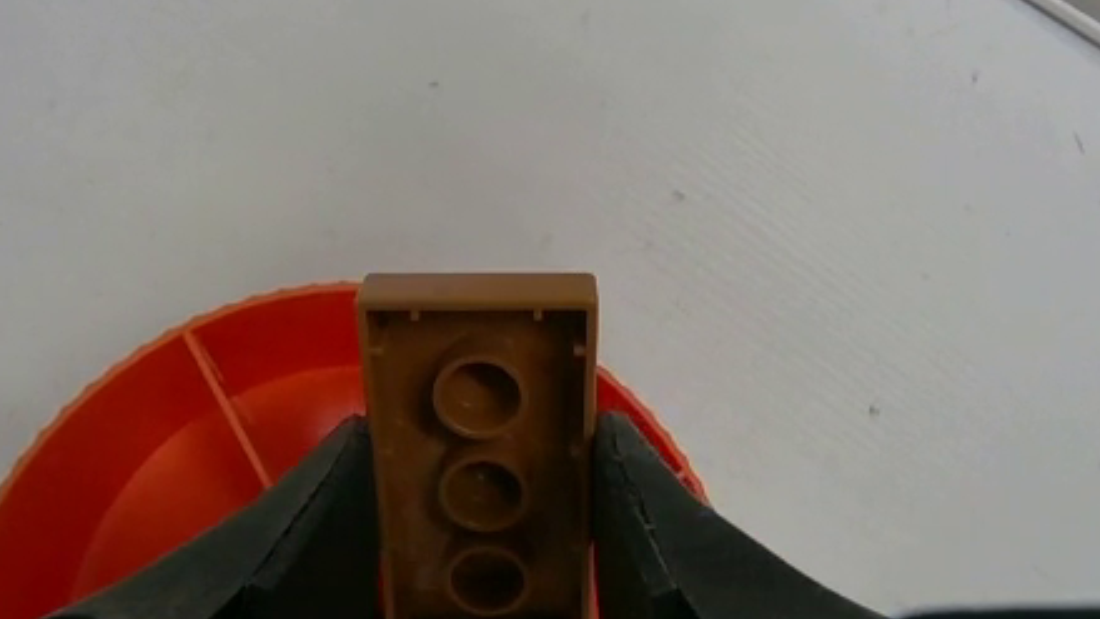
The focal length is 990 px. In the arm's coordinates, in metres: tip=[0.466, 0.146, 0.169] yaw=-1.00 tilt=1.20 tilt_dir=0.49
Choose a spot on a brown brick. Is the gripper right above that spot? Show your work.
Brown brick: at (479, 502)
Spot straight below the gripper: (488, 440)
Gap right in the image ~ -0.002 m
Gap up in the image ~ -0.009 m
Image right, in the arm's axes = (cos(yaw), sin(yaw)) = (cos(-1.00), sin(-1.00)) = (0.540, -0.841)
Image up, in the arm's axes = (-sin(yaw), cos(yaw)) = (0.841, 0.540)
Move = gap right * image right + gap up * image up = -0.002 * (0.540, -0.841) + (-0.009) * (0.841, 0.540) = (-0.009, -0.003) m
New position = tip + move = (0.466, 0.146) + (-0.009, -0.003) = (0.457, 0.143) m
Distance to move = sqrt((-0.009)**2 + (-0.003)**2) = 0.009 m
Lined up (within 0.02 m)? 0.009 < 0.02, so yes
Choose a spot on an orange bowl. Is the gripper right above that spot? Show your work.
Orange bowl: at (144, 482)
Spot straight below the gripper: (488, 440)
Gap right in the image ~ -0.065 m
Gap up in the image ~ 0.006 m, ignoring height (the point only appears below the landing spot because of the viewpoint)
Image right, in the arm's axes = (cos(yaw), sin(yaw)) = (cos(-1.00), sin(-1.00)) = (0.540, -0.841)
Image up, in the arm's axes = (-sin(yaw), cos(yaw)) = (0.841, 0.540)
Move = gap right * image right + gap up * image up = -0.065 * (0.540, -0.841) + 0.006 * (0.841, 0.540) = (-0.030, 0.058) m
New position = tip + move = (0.466, 0.146) + (-0.030, 0.058) = (0.436, 0.204) m
Distance to move = sqrt((-0.030)**2 + 0.058**2) = 0.065 m
Lined up (within 0.02 m)? 0.065 >= 0.02, so no
